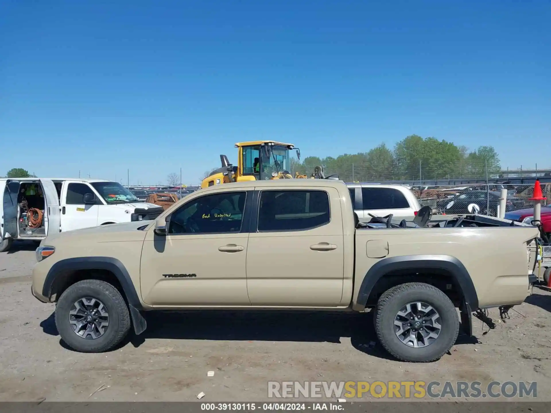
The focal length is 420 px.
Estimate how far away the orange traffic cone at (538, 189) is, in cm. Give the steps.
Edge pixels: (537, 179), (537, 201)
Actual size ≈ 34.4 cm
Size in the image = 201 - 179 = 22 px
Distance = focal length * actual size / size in the image = 420 * 34.4 / 22 = 656.7 cm
